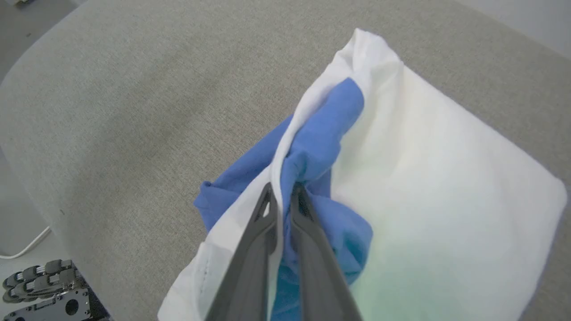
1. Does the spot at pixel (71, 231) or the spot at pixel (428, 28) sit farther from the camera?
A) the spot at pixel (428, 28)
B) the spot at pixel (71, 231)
A
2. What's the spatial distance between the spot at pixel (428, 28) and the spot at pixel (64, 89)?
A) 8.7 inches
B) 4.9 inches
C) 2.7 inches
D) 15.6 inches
D
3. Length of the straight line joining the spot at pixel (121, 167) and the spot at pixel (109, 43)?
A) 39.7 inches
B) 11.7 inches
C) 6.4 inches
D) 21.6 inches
C
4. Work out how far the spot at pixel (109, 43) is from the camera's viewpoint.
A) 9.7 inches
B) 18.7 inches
A
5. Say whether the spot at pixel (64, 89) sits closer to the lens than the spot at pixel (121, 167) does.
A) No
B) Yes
A
